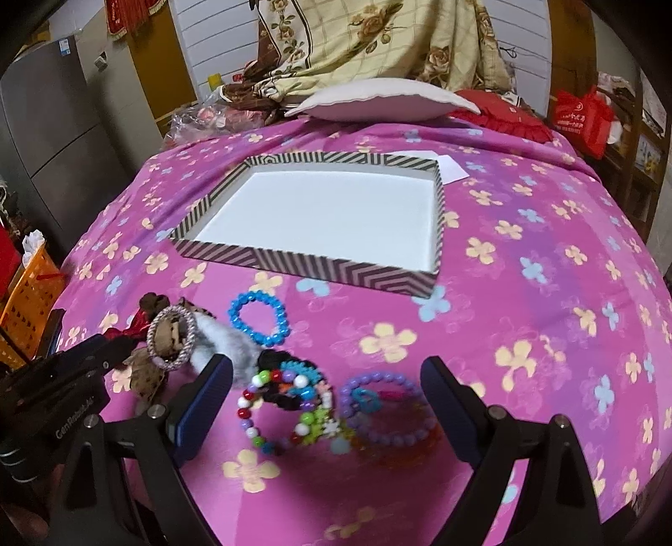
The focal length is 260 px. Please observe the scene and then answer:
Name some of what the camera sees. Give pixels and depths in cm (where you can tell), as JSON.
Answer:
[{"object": "striped tray", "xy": [293, 261], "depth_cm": 24.5}, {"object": "bead bracelets", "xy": [347, 408]}]

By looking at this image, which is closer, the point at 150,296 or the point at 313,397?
the point at 313,397

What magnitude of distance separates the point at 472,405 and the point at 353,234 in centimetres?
24.4

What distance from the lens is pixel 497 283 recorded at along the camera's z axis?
223 mm

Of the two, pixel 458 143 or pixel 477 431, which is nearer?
pixel 477 431

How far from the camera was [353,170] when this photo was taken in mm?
379

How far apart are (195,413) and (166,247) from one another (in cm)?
34.8

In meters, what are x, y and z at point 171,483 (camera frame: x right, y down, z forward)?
(-0.038, 0.048, 0.041)

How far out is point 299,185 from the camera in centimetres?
38.4

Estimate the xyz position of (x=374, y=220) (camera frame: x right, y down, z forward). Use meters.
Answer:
(0.062, -0.082, 0.303)

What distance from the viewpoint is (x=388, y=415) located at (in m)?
0.170

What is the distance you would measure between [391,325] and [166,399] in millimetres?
226

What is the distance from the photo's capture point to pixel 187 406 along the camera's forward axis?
2.89 inches

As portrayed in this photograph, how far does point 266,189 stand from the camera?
15.53 inches

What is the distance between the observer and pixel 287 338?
8.88 inches

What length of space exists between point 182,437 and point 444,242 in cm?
29.2

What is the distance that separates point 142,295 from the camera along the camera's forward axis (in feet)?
0.964

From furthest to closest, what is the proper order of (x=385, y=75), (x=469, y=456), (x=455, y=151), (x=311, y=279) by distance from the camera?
(x=385, y=75) > (x=455, y=151) > (x=311, y=279) > (x=469, y=456)
